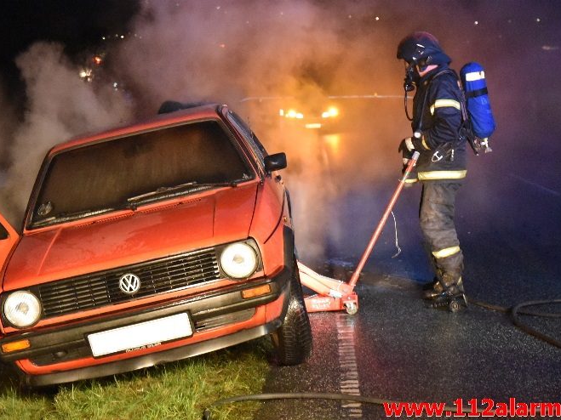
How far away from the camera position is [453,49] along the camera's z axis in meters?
23.1

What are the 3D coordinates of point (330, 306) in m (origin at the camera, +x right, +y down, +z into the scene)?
(0.41, 0.79, 5.19)

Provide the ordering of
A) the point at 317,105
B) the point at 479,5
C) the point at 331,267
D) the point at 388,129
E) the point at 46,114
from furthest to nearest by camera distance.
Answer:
the point at 479,5 → the point at 388,129 → the point at 317,105 → the point at 46,114 → the point at 331,267

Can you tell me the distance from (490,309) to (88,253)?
122 inches

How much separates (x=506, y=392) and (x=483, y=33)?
21.7 m

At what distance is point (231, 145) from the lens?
4631 millimetres

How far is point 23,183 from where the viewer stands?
32.5ft

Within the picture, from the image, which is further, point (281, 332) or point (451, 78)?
point (451, 78)

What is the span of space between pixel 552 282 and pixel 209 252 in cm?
337

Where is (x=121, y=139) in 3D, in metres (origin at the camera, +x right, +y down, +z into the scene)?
(-1.19, -0.53, 4.80)

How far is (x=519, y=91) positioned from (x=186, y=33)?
41.3 ft

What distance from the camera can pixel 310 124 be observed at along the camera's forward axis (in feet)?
54.1

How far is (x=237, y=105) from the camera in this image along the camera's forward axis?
16037 mm

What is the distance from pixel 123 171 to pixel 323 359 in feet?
6.31

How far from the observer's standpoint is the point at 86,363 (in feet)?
12.1

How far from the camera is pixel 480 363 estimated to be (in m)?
4.02

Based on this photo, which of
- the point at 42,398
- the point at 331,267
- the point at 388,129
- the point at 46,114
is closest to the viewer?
the point at 42,398

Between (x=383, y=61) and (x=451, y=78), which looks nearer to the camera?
(x=451, y=78)

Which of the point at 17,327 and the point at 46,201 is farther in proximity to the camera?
the point at 46,201

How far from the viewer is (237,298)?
3.57m

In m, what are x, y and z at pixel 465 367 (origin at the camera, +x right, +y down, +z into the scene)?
(1.15, 0.99, 3.98)

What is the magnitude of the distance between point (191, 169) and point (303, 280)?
4.22ft

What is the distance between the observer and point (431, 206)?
511cm
